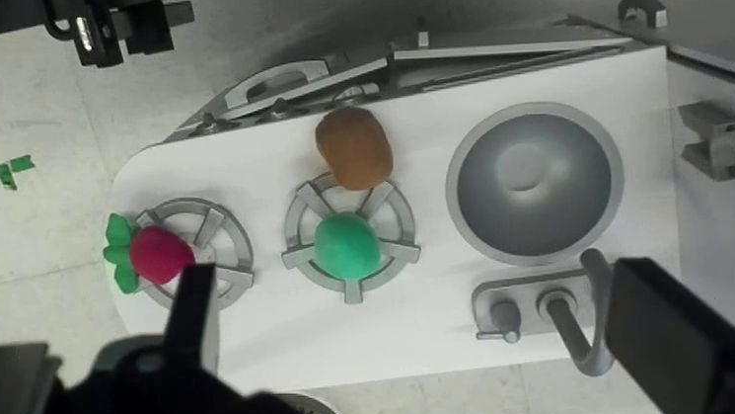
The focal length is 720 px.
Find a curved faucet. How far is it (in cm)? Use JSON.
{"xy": [574, 330], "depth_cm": 63.6}
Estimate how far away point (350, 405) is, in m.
1.32
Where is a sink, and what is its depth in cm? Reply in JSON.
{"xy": [458, 182], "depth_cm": 69.3}
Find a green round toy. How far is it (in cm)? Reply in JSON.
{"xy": [348, 248], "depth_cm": 65.3}
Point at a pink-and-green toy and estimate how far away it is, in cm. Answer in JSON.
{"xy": [160, 254], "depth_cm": 72.3}
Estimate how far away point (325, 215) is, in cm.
70.5
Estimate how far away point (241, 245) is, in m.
0.75
